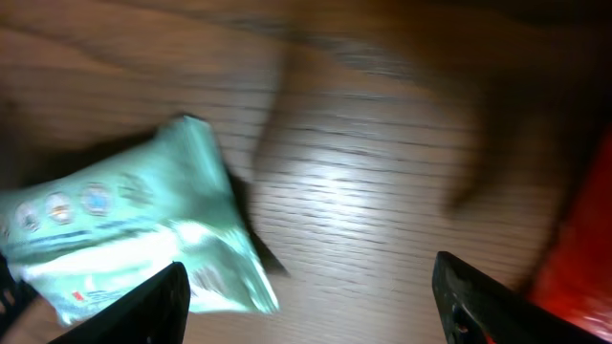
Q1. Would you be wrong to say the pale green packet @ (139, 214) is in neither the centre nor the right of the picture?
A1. no

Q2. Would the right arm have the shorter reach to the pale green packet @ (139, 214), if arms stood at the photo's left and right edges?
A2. no

